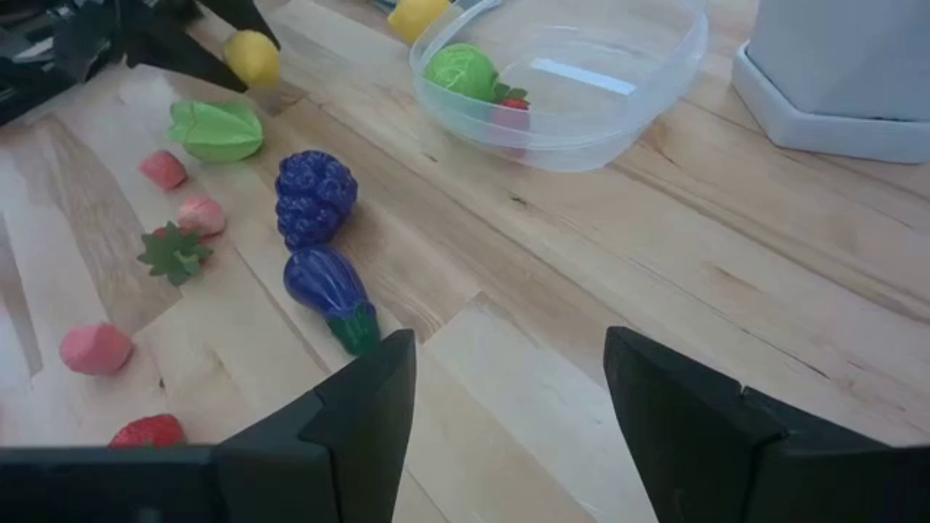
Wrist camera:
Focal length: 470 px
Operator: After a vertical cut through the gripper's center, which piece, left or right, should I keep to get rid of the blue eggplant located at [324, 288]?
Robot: right
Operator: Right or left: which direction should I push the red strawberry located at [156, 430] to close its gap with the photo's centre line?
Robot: right
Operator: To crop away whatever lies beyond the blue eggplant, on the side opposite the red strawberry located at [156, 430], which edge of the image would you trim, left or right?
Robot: right
